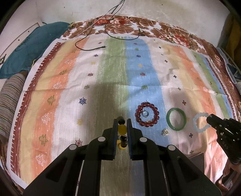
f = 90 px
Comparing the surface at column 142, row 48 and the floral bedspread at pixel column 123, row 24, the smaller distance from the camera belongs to the surface at column 142, row 48.
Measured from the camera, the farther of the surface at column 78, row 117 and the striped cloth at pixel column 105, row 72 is the striped cloth at pixel column 105, row 72.
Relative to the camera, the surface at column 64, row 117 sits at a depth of 22.5 centimetres.
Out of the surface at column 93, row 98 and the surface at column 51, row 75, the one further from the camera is the surface at column 51, row 75.
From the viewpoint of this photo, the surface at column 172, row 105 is 26.6 centimetres away.
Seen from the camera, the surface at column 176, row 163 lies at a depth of 4.6 centimetres.
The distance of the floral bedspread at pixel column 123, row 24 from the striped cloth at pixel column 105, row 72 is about 56.3 centimetres.
